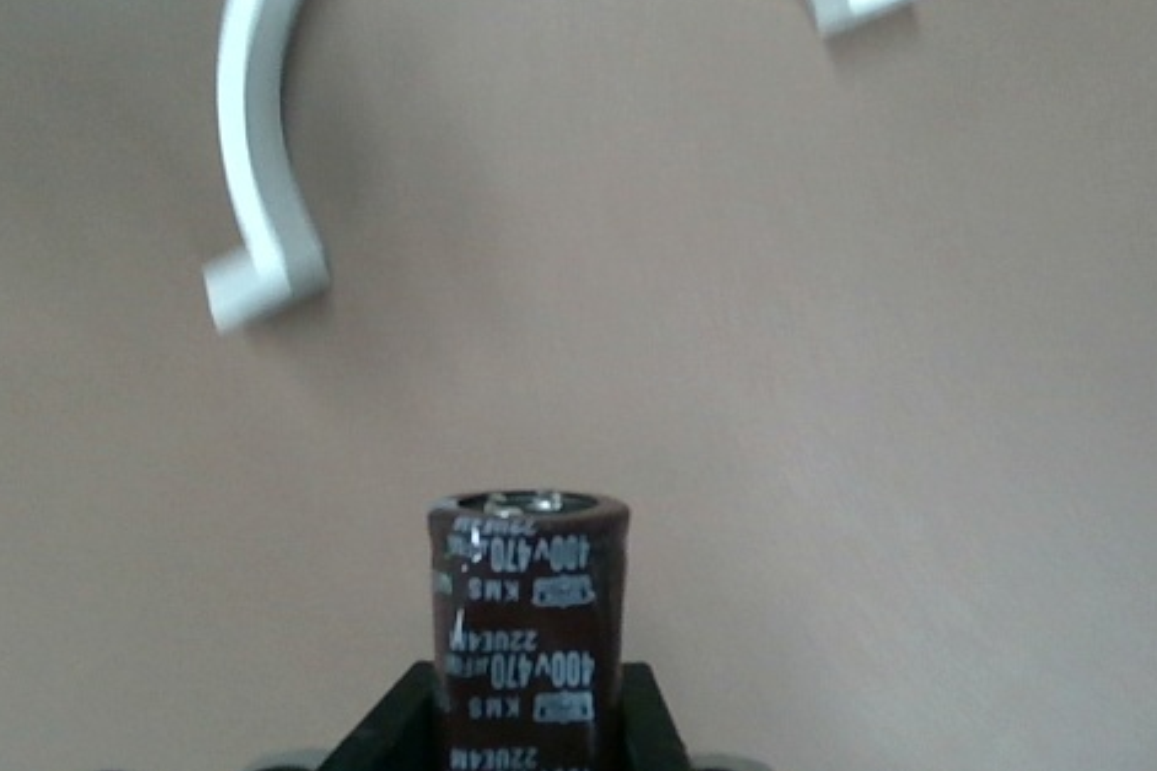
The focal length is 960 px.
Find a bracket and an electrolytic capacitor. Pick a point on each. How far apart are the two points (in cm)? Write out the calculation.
Bracket: pixel (286, 11), depth ≈ 24.2 cm
Electrolytic capacitor: pixel (529, 730), depth ≈ 12.7 cm
Difference across the image ≈ 15.8 cm
Depth difference = 24.2 − 12.7 = 11.5 cm
Distance = √(difference across the image² + depth difference²) = √(15.8² + 11.5²) = 19.5 cm
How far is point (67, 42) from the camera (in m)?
0.25
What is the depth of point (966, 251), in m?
0.27
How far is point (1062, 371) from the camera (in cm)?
27.4
